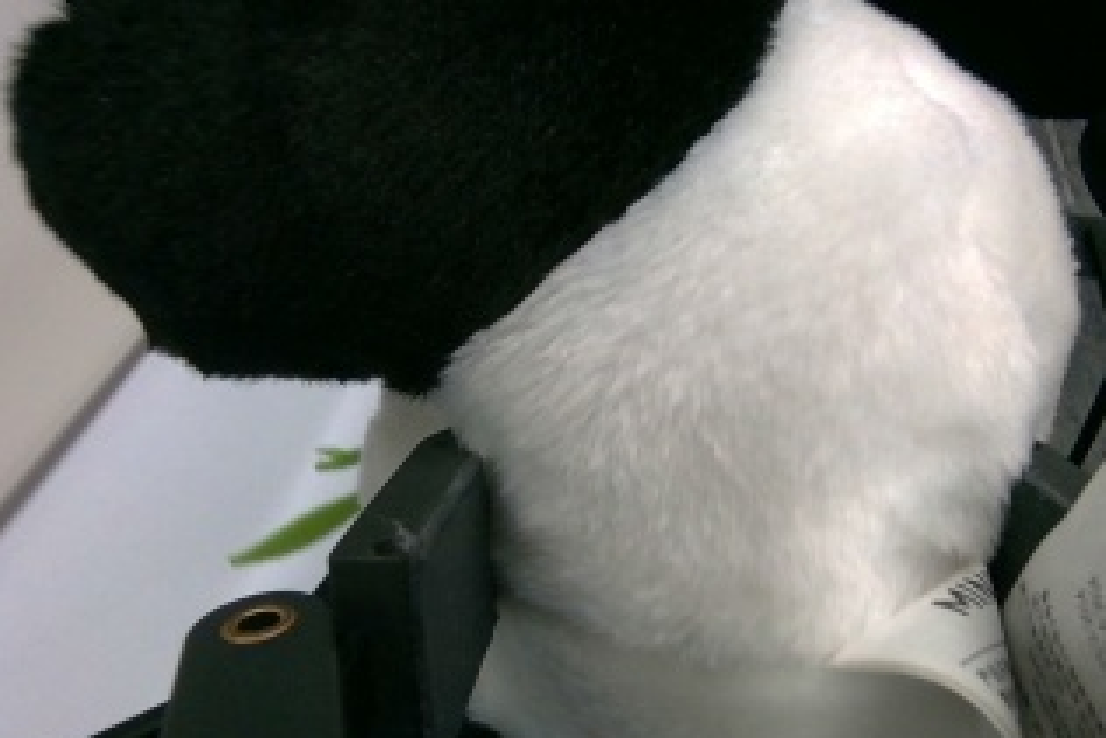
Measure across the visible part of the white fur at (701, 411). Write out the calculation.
True size ≈ 6.9 cm
Opposite edges: (446, 372), (1024, 461)
Apparent size = √((1024 - 446)² + (461 - 372)²) = 585 px
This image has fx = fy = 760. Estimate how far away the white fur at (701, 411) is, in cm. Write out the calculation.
Depth = focal length · true size / apparent size = 760 · 6.9 / 585 = 9.0 cm
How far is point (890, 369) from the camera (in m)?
0.084
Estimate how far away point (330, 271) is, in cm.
9.0
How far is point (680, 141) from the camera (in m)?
0.090
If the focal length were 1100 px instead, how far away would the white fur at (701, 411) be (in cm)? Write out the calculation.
Depth = focal length · true size / apparent size = 1100 · 6.9 / 585 = 13.0 cm
